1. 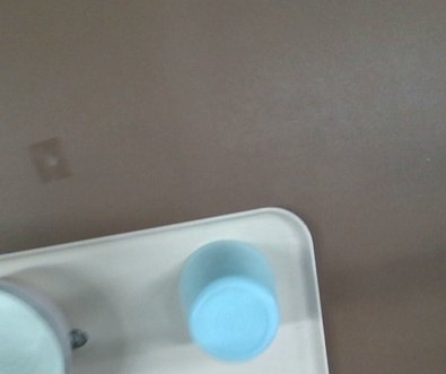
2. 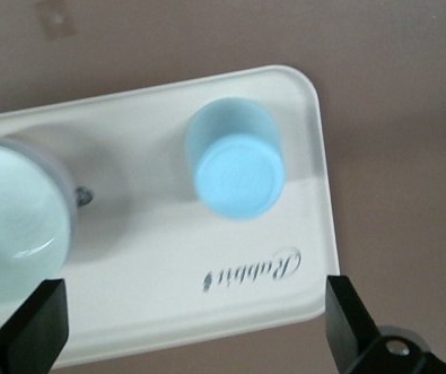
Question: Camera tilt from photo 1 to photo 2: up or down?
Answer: down

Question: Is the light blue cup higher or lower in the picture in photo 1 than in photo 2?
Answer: lower

